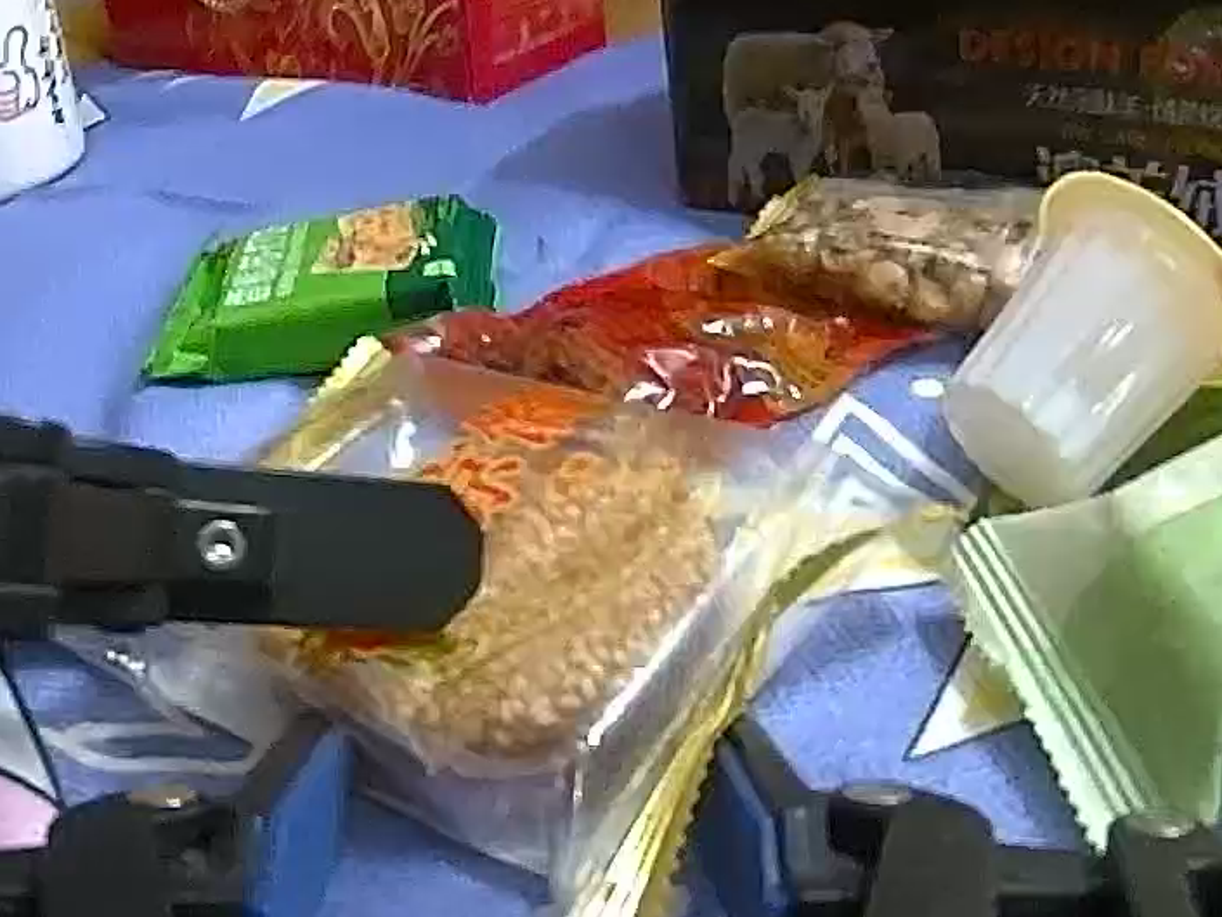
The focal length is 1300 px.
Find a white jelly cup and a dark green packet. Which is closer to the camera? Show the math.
White jelly cup: at (1087, 345), depth ≈ 18.8 cm
Dark green packet: at (323, 285), depth ≈ 28.6 cm
Comparison: 18.8 < 28.6
Closer to the camera: white jelly cup
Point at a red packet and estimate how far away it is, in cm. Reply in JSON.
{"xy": [689, 345], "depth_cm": 25.7}
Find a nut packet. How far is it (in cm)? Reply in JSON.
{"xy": [895, 247], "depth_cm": 25.9}
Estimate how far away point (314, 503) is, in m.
0.14
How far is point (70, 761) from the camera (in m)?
0.18
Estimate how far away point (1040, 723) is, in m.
0.15
